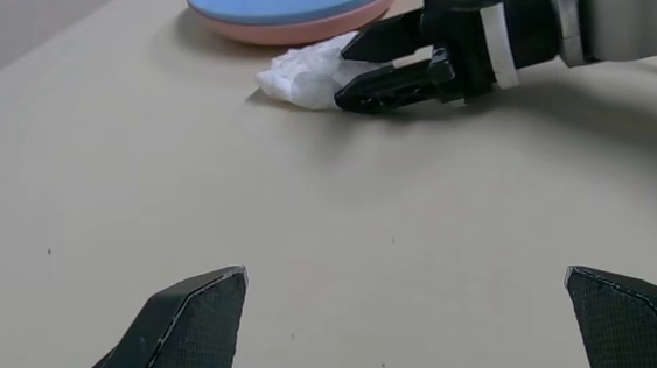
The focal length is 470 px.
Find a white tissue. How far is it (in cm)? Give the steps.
Pixel: (306, 77)
Endpoints: (264, 92), (368, 63)
Size in the image = √((368 - 264)² + (92 - 63)²) = 108 px
True size ≈ 7.4 cm
Depth = focal length × true size / size in the image = 470 × 7.4 / 108 = 32.2 cm
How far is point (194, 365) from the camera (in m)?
0.074
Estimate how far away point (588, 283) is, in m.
0.094
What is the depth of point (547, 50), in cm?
25.8
